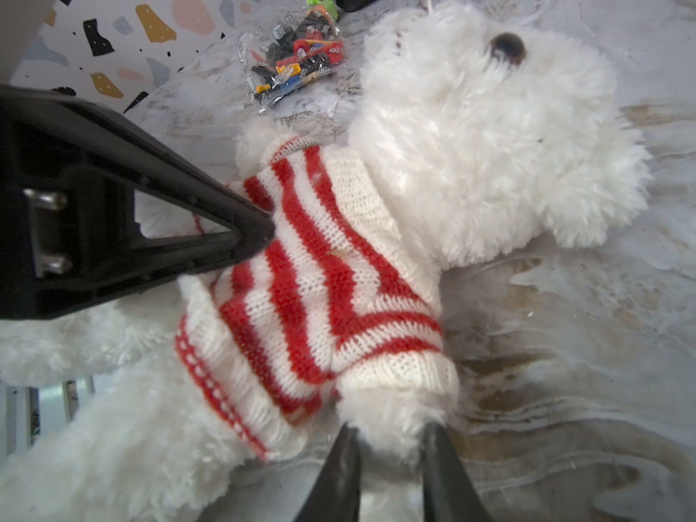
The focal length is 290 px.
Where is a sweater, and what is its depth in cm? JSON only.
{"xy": [312, 323], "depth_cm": 11.2}
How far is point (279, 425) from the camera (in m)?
0.112
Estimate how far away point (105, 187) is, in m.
0.109
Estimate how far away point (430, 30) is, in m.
0.124
